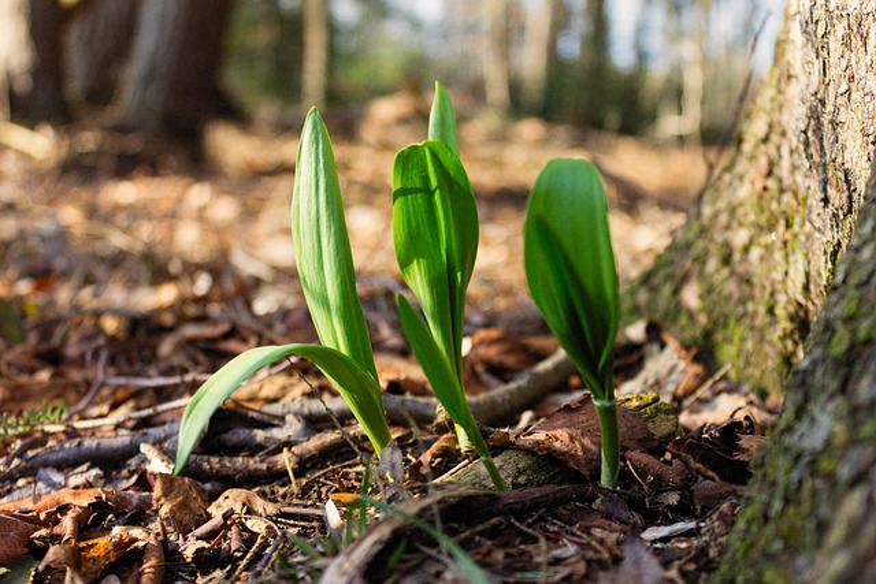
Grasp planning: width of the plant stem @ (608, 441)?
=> 0.006 metres
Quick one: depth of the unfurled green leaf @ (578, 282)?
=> 0.396 metres
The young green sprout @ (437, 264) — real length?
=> 0.152 metres
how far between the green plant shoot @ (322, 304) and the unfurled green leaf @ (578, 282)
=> 0.106 metres
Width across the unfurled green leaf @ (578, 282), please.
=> 0.029 metres
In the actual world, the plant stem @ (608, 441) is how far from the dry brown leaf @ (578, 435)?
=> 0.033 metres
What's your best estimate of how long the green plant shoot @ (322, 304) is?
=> 0.144 metres
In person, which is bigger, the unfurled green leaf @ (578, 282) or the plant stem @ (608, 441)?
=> the unfurled green leaf
